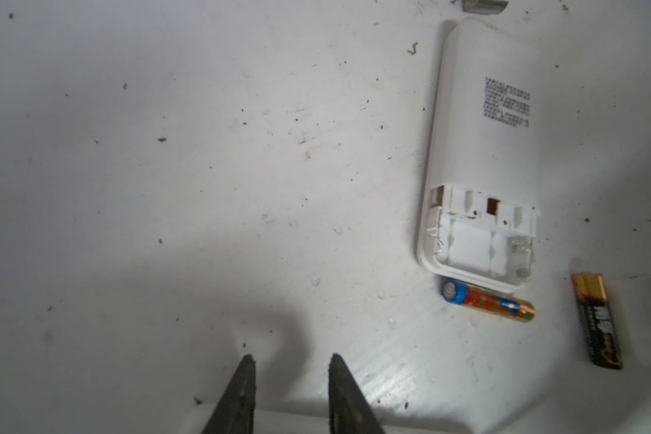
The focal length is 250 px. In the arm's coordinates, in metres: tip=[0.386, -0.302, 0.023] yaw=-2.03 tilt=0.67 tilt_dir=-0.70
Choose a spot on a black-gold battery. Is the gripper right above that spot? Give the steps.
Black-gold battery: at (593, 307)
Where the gripper would land: (284, 358)
Offset right in the picture ≈ 0.155 m
Offset up in the picture ≈ 0.015 m
Picture right, in the arm's axes = (cos(yaw), sin(yaw)) = (cos(-2.03), sin(-2.03)) = (-0.443, -0.896)
Picture up, in the arm's axes = (-sin(yaw), cos(yaw)) = (0.896, -0.443)
Move = offset right * picture right + offset up * picture up = 0.155 * (-0.443, -0.896) + 0.015 * (0.896, -0.443) = (-0.055, -0.146) m
Target = tip + move = (0.386, -0.302) + (-0.055, -0.146) = (0.331, -0.448) m
Length of the move = sqrt((-0.055)^2 + (-0.146)^2) = 0.156 m
Lined up (within 0.02 m)? 0.156 >= 0.02, so no
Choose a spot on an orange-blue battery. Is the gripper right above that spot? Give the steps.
Orange-blue battery: at (460, 293)
Where the gripper would land: (284, 358)
Offset right in the picture ≈ 0.076 m
Offset up in the picture ≈ 0.024 m
Picture right, in the arm's axes = (cos(yaw), sin(yaw)) = (cos(-2.03), sin(-2.03)) = (-0.443, -0.896)
Picture up, in the arm's axes = (-sin(yaw), cos(yaw)) = (0.896, -0.443)
Move = offset right * picture right + offset up * picture up = 0.076 * (-0.443, -0.896) + 0.024 * (0.896, -0.443) = (-0.012, -0.079) m
Target = tip + move = (0.386, -0.302) + (-0.012, -0.079) = (0.374, -0.381) m
Length of the move = sqrt((-0.012)^2 + (-0.079)^2) = 0.080 m
Lined up (within 0.02 m)? 0.080 >= 0.02, so no
